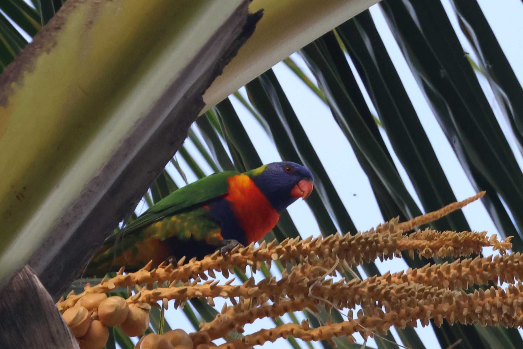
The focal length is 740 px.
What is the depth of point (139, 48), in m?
0.56
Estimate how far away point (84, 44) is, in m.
0.56
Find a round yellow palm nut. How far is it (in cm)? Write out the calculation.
Location: (113, 311)
Edge pixels: (100, 319), (126, 302)
Size in the image = √((126 - 100)² + (319 - 302)²) = 31 px
Physical size ≈ 2.6 cm
Depth = focal length · physical size / size in the image = 740 · 2.6 / 31 = 62.1 cm
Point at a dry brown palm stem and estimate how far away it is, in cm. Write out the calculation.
Location: (305, 253)
Edge pixels: (60, 303), (506, 240)
Size in the image = √((506 - 60)² + (303 - 240)²) = 450 px
Physical size ≈ 37.5 cm
Depth = focal length · physical size / size in the image = 740 · 37.5 / 450 = 61.7 cm
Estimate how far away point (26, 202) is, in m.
0.55
